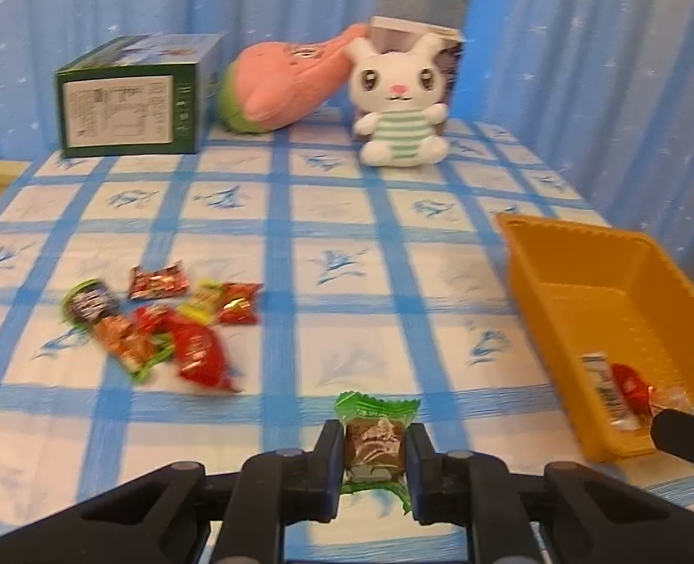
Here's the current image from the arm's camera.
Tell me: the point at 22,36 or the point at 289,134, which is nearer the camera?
the point at 289,134
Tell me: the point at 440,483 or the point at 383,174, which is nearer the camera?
the point at 440,483
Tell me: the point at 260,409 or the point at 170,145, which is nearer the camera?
the point at 260,409
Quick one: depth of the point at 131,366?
~32 cm
